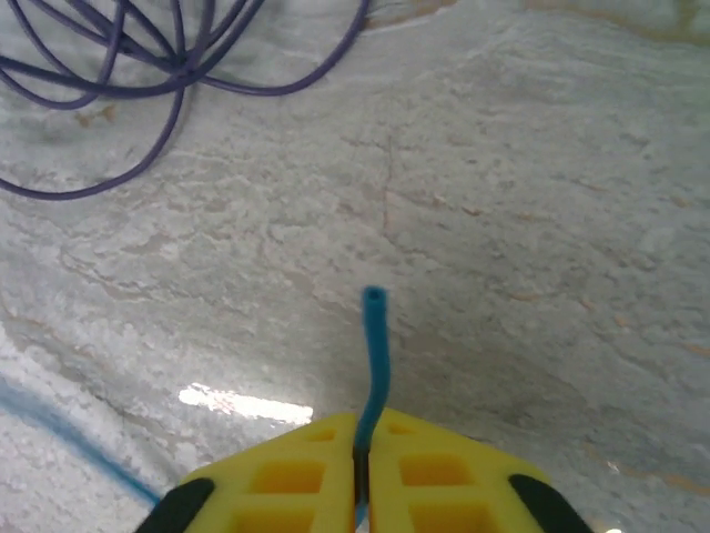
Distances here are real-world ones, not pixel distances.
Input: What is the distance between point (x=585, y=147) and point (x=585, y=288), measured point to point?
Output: ~2.9 cm
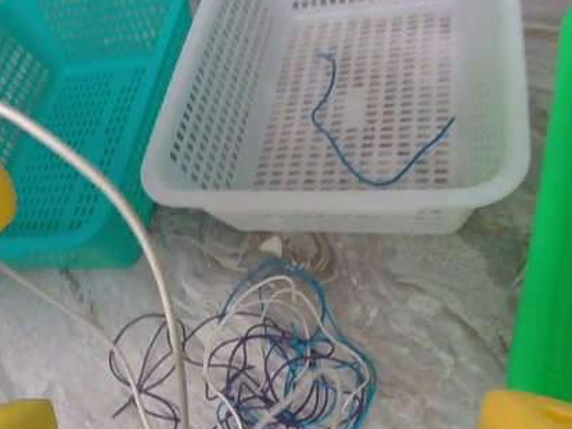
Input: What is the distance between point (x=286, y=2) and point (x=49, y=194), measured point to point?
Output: ~32.8 cm
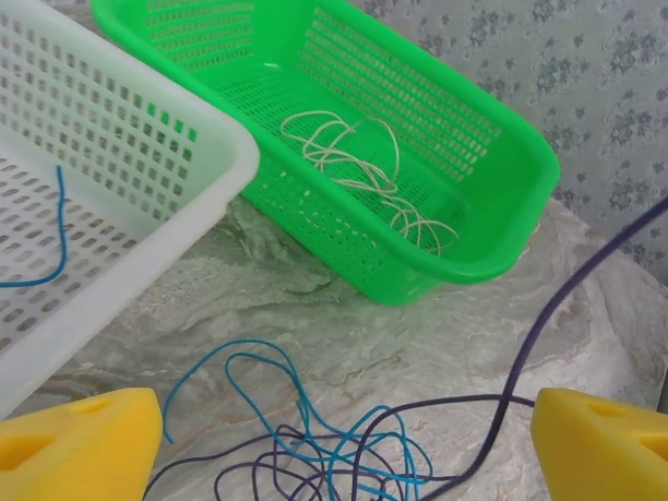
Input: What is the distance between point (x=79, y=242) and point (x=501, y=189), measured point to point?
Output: ~36.7 cm
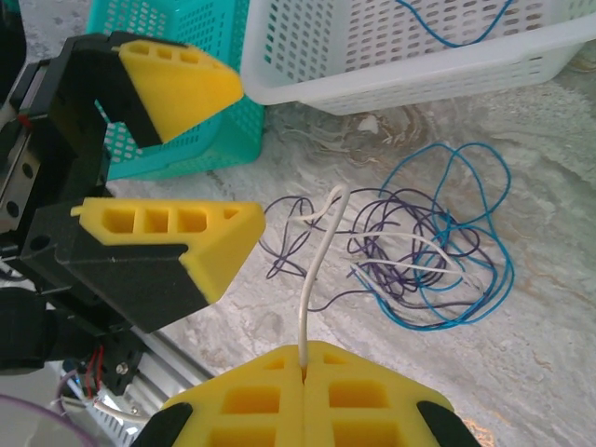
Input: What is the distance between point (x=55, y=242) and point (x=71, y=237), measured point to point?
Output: ~0.5 cm
